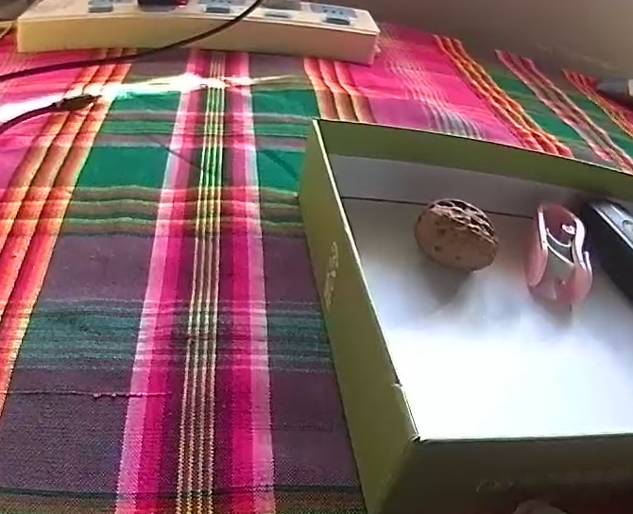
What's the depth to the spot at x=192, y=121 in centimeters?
approximately 28.5cm
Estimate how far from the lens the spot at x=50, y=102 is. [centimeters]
approximately 29.0cm
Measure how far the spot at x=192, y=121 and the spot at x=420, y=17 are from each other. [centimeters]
approximately 37.9cm
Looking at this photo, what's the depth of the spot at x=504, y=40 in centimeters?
approximately 58.5cm
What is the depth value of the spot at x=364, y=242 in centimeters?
approximately 21.7cm
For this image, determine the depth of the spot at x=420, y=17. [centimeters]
approximately 57.1cm
